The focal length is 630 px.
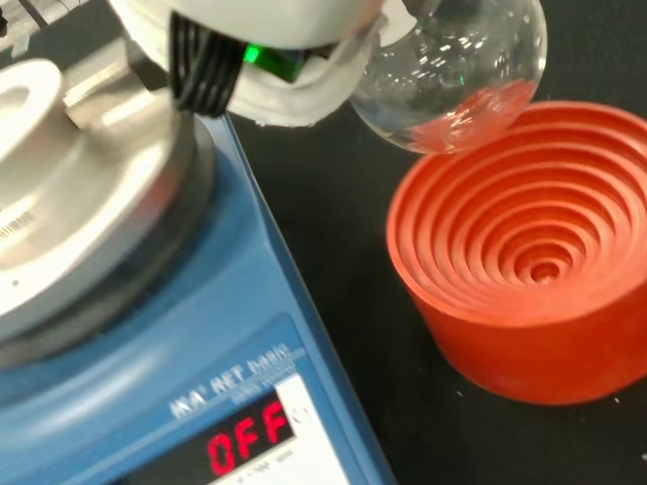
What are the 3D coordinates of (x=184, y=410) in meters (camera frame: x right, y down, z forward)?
(-0.045, 0.054, 0.203)

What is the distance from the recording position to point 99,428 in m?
0.209

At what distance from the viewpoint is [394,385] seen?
240 millimetres

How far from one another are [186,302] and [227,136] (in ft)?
0.328

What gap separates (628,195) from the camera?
0.685 ft

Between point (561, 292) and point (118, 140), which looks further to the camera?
point (118, 140)

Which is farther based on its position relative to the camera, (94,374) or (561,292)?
(94,374)

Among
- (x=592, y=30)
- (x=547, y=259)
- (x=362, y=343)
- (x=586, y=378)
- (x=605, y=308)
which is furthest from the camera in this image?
(x=592, y=30)

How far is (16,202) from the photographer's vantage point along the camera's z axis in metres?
0.224

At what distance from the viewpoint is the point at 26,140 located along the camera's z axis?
0.721 ft

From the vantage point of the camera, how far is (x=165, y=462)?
0.651 ft

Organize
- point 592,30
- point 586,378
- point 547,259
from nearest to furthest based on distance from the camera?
1. point 586,378
2. point 547,259
3. point 592,30

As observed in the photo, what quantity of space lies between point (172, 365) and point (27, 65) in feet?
0.460

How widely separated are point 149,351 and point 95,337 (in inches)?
1.09

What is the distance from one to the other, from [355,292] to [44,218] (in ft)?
0.418

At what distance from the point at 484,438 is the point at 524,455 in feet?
0.045

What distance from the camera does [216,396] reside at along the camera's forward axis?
20.2 centimetres

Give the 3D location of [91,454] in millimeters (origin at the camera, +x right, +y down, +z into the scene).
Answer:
(-76, 69, 206)

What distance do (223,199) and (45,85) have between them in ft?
0.255

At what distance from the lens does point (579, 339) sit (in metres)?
0.184

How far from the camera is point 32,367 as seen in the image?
231 mm

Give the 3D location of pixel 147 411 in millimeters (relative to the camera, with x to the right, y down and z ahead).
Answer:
(-57, 55, 207)

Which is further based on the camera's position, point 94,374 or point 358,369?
point 358,369
